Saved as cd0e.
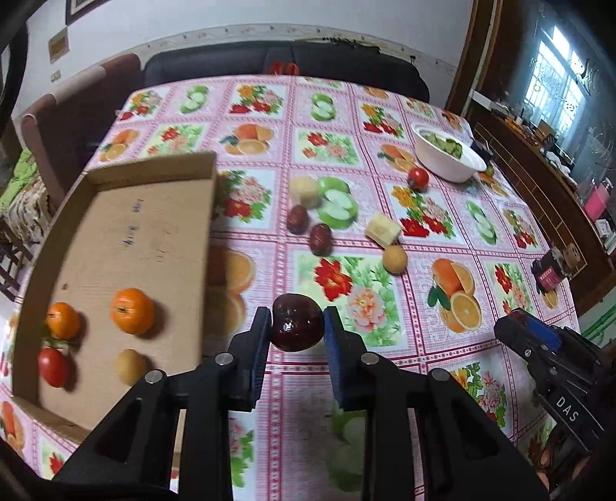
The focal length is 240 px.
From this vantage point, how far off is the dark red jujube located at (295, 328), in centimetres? Measured from the camera, the dark red jujube located at (295, 328) is 11.1 cm away.
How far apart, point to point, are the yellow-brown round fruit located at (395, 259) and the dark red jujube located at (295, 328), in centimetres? The direct distance between the yellow-brown round fruit located at (395, 259) and the dark red jujube located at (295, 328) works out to 13.6 cm.
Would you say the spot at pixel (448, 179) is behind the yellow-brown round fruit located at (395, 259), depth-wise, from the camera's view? yes
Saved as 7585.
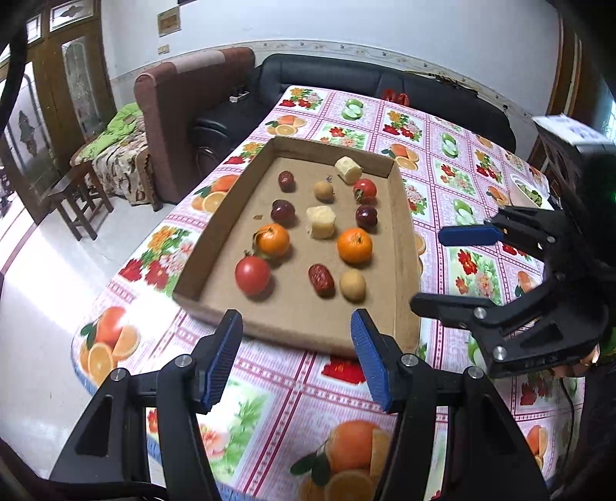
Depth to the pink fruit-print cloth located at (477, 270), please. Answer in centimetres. The pink fruit-print cloth located at (477, 270) appears at a camera distance of 25.1 cm.
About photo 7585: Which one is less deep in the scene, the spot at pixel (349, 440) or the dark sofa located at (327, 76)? Comparing the spot at pixel (349, 440) with the dark sofa located at (327, 76), the nearer to the camera is the spot at pixel (349, 440).
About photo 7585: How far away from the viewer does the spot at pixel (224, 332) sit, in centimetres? Looking through the camera, the spot at pixel (224, 332) is about 9.2 cm away.
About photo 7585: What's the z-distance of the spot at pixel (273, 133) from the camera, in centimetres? Along the camera's viewing axis, the spot at pixel (273, 133) is 43.0 cm out.
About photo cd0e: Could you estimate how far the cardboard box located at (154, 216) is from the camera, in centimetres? The cardboard box located at (154, 216) sits 22.6 cm from the camera.
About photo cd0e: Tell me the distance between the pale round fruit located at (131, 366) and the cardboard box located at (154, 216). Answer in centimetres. The estimated distance from the cardboard box located at (154, 216) to the pale round fruit located at (131, 366) is 16.4 cm.
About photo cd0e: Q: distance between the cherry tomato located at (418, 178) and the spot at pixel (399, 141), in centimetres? distance from the cherry tomato located at (418, 178) to the spot at pixel (399, 141) is roughly 15.2 cm
